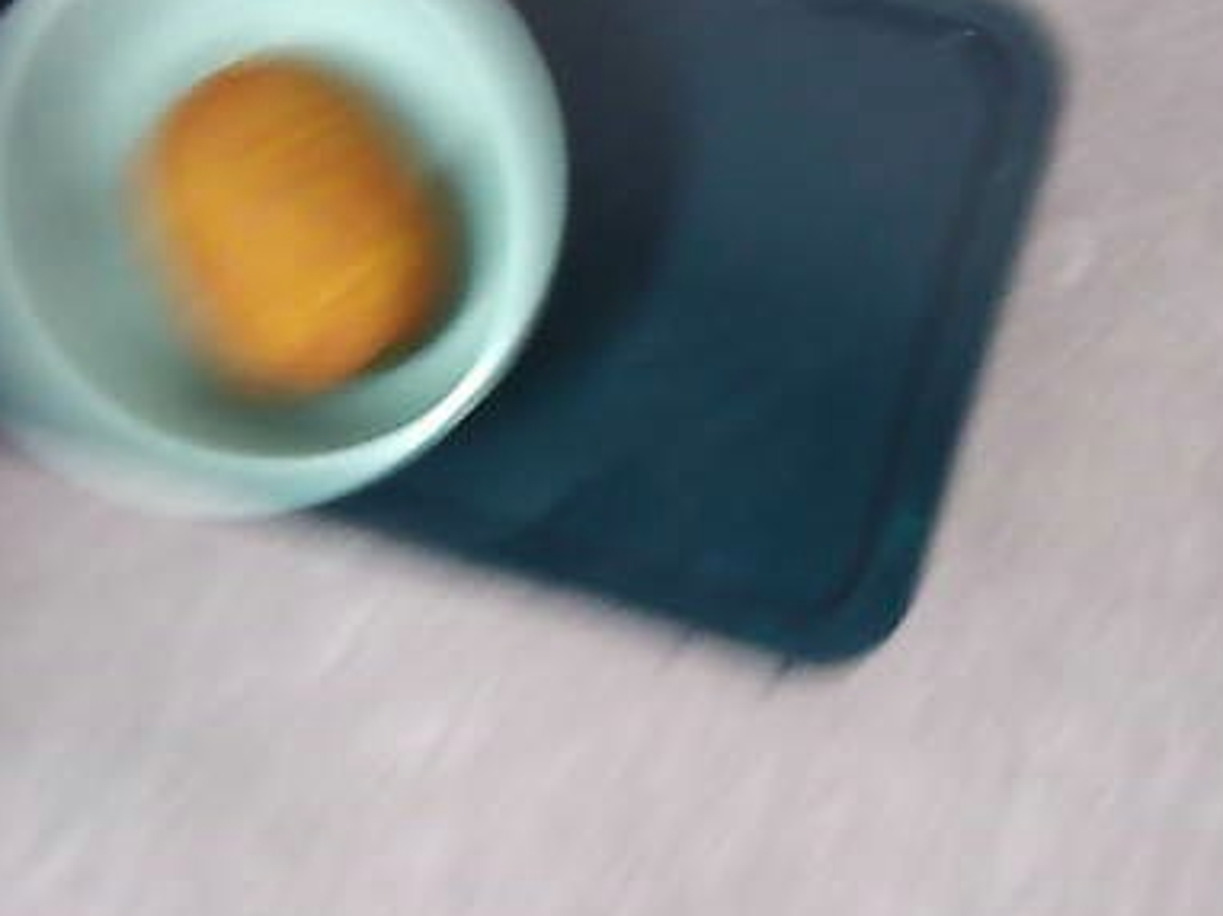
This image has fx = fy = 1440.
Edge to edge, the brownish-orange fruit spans 6.2 cm.
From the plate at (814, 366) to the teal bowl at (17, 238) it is 17.5 cm.
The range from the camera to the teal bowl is 30.4 cm.
